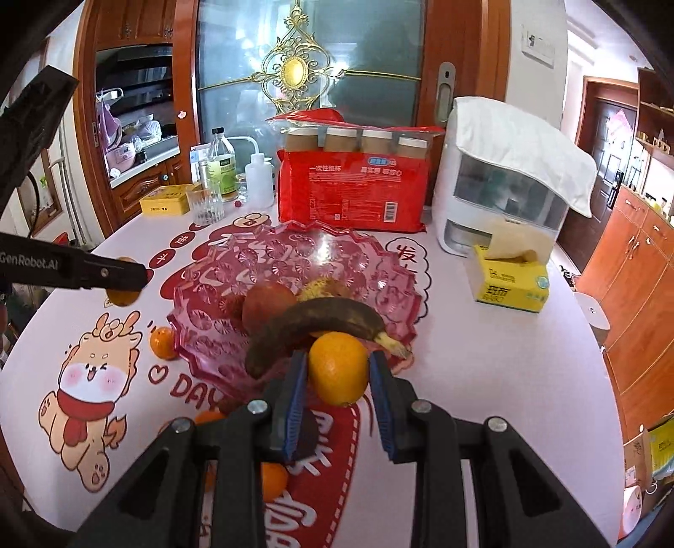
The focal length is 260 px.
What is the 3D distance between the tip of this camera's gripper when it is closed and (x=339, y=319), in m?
0.100

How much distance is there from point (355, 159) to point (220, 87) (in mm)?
494

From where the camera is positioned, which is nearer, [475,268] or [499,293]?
[499,293]

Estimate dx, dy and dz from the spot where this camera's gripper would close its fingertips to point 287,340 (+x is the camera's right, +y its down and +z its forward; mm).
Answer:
(-46, 9, 98)

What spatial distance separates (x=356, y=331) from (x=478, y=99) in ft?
1.351

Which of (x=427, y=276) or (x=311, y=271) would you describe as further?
(x=427, y=276)

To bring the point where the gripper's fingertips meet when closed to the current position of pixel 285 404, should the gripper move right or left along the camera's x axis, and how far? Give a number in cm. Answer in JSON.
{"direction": "left", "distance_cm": 1.8}

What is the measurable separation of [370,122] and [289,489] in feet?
2.186

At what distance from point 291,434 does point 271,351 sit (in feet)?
0.515

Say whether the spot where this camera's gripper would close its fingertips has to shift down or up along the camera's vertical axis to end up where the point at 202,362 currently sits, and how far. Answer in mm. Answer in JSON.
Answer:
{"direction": "down", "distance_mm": 27}

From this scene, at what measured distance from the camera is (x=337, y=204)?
0.458 metres

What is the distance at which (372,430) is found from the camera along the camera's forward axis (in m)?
0.224

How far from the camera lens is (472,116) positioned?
0.280m

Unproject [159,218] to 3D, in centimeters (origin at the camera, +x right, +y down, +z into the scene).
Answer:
(-47.3, -19.1, 54.6)

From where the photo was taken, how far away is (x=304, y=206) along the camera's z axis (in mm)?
461

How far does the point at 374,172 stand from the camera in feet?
1.373

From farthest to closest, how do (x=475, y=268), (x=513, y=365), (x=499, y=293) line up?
(x=475, y=268)
(x=499, y=293)
(x=513, y=365)

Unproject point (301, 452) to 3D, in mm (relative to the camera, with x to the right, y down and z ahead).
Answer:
(-29, 130, 176)

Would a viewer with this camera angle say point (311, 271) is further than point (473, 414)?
Yes

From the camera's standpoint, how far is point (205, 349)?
22.6 centimetres

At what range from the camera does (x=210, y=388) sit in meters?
0.244

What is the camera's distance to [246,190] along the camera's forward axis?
1.899ft

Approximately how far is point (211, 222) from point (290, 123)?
277 mm

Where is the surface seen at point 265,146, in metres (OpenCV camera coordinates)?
(-0.193, -0.381, 0.588)

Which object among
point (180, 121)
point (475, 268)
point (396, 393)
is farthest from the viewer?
point (180, 121)

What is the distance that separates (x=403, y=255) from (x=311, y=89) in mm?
451

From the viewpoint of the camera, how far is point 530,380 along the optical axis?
256 mm
